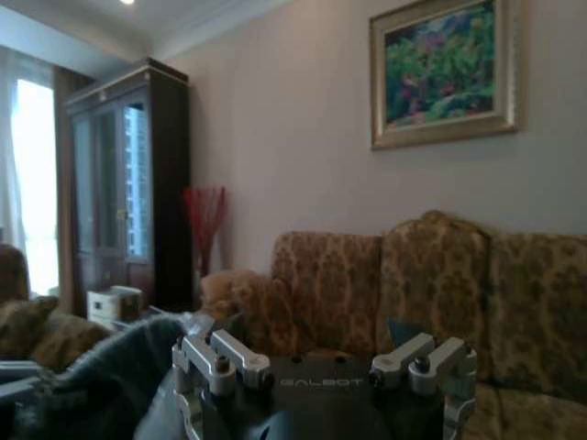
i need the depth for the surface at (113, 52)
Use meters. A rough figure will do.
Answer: 2.99 m.
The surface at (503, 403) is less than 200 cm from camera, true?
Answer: Yes.
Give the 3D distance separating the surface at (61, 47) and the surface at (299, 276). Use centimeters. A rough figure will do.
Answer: 291 cm.
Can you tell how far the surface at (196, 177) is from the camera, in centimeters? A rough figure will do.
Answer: 288 cm.
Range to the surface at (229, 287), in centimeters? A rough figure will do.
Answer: 205 cm.
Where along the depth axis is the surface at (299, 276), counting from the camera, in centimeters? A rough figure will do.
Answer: 191 cm.
